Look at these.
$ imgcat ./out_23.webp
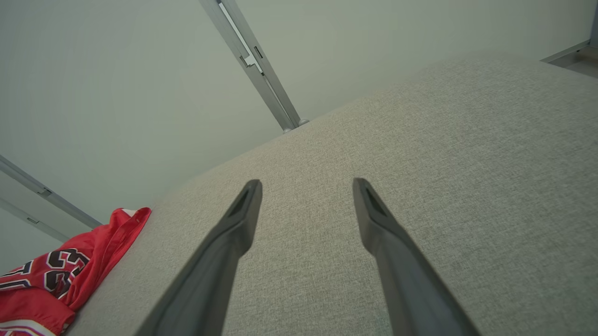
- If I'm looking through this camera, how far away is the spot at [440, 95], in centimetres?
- approximately 30.9cm
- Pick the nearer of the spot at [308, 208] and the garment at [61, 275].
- the spot at [308, 208]
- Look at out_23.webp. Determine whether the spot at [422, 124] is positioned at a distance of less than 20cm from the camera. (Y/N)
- N
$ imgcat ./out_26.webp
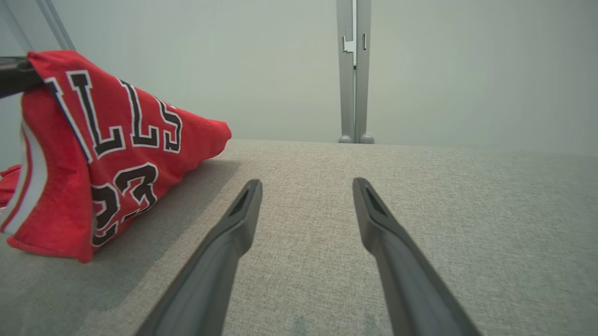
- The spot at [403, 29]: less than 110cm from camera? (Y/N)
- Y
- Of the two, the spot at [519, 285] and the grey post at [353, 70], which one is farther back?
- the grey post at [353, 70]
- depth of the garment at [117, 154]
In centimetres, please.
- approximately 18.9cm
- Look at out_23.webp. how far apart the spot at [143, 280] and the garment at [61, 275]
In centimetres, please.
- approximately 16.4cm
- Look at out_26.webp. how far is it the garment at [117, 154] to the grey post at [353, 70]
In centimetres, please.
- approximately 50.9cm
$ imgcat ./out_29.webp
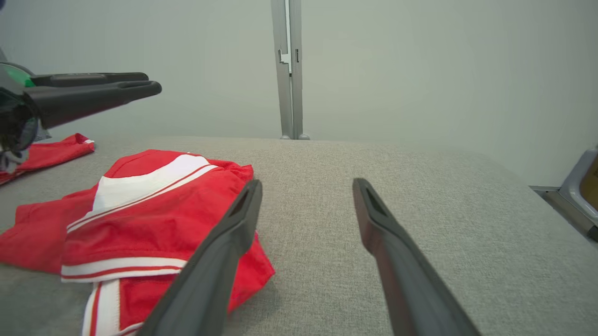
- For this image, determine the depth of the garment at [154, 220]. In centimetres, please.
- approximately 19.6cm
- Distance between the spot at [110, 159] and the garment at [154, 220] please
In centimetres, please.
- approximately 27.4cm
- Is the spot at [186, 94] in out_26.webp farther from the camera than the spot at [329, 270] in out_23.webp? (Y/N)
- Y
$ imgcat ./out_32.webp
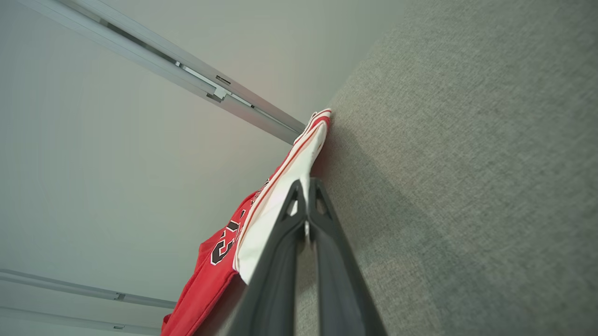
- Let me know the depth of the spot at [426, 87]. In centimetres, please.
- approximately 17.7cm
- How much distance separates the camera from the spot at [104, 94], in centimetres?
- approximately 48.1cm
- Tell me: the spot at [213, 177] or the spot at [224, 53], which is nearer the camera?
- the spot at [224, 53]
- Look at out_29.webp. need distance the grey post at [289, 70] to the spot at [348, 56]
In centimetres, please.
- approximately 15.8cm
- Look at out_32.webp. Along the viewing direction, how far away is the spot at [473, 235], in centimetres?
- approximately 11.1cm
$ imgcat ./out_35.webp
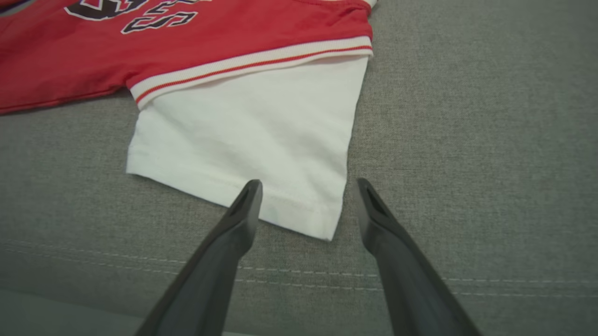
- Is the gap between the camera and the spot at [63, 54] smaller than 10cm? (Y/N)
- N
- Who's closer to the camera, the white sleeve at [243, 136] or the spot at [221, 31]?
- the white sleeve at [243, 136]
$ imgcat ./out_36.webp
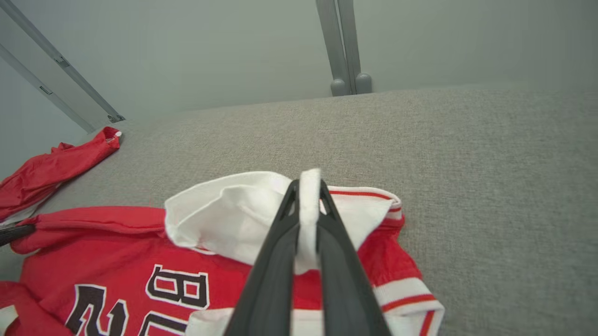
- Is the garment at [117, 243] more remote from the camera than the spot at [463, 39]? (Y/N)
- N
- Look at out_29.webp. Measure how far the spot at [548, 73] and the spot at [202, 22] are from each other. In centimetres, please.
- approximately 88.5cm
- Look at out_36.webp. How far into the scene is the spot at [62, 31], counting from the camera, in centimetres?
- approximately 64.5cm
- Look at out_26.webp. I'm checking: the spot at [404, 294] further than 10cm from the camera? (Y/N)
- N
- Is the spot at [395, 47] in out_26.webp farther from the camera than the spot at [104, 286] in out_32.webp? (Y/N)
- N
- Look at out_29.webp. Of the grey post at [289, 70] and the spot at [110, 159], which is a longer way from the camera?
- the grey post at [289, 70]
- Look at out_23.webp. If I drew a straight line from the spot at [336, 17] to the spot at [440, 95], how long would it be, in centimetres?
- approximately 38.7cm
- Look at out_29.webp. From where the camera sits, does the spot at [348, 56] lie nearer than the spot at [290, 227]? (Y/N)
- N
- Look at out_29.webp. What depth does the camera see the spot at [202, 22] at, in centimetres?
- approximately 58.7cm
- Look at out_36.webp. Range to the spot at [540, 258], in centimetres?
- approximately 12.5cm
